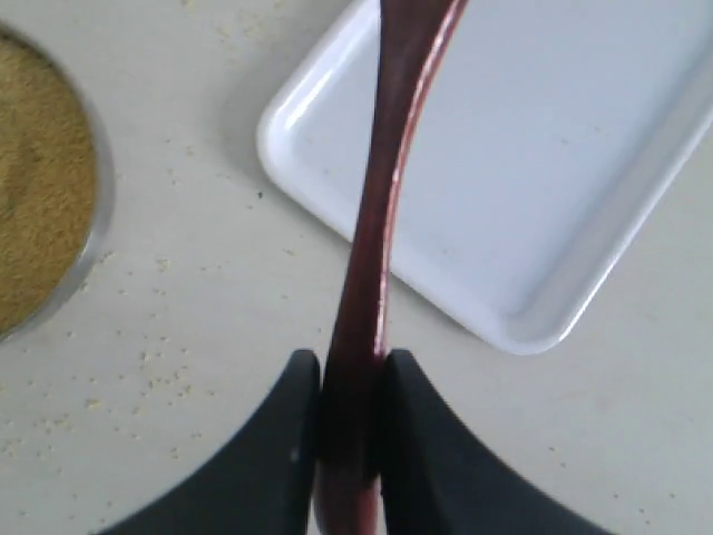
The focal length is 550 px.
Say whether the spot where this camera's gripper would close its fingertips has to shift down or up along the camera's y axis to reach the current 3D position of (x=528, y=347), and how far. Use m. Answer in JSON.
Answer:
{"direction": "down", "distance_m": 0.021}

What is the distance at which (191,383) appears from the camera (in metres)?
0.279

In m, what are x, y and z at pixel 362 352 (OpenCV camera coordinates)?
(0.002, 0.021, 0.104)

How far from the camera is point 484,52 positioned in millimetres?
307

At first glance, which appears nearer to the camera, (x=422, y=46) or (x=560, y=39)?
(x=422, y=46)

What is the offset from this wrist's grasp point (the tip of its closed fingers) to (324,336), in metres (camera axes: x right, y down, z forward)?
(-0.015, 0.016, 0.167)

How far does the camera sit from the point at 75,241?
0.237 m

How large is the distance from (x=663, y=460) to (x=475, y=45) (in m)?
0.247

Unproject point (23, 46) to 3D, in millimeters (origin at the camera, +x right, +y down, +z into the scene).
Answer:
(-137, -82, 229)

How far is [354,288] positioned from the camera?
105mm

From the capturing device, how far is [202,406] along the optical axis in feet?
0.913

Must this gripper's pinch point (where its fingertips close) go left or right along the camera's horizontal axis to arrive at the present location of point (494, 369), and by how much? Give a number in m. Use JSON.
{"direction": "right", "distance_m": 0.075}

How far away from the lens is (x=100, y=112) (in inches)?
11.27

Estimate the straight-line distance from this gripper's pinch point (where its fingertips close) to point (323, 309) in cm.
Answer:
16.8

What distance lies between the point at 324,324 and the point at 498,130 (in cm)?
14.2

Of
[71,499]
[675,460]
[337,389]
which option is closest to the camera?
[337,389]

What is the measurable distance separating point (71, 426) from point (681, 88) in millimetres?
373

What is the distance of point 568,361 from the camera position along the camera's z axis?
296 millimetres

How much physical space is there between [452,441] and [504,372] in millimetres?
225

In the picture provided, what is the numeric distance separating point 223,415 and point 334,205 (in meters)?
0.121

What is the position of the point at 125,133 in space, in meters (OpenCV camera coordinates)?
(-0.119, -0.057, 0.287)

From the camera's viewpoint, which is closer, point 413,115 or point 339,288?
point 413,115

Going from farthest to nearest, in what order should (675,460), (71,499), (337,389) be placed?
(675,460), (71,499), (337,389)

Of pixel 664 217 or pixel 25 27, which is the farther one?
pixel 664 217

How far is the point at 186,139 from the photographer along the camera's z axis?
28.9 cm

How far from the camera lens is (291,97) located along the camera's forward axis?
11.25 inches
